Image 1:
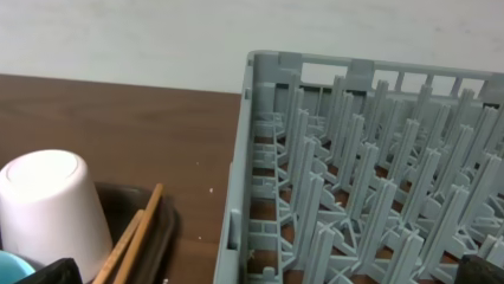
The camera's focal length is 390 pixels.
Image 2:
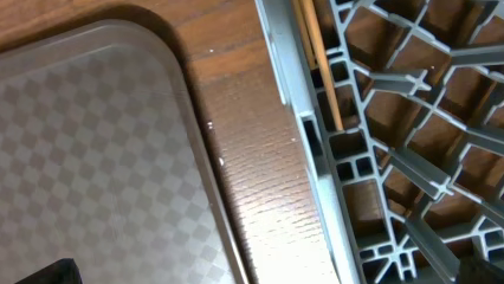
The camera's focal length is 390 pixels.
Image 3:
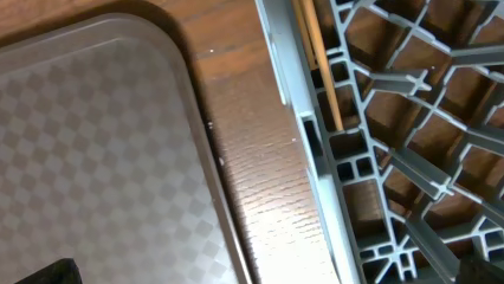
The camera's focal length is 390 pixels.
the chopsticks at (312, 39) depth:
9.5 inches
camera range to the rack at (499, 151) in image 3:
9.1 inches
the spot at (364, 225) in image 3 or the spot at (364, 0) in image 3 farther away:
the spot at (364, 225) in image 3
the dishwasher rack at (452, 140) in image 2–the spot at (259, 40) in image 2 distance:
6.1 inches
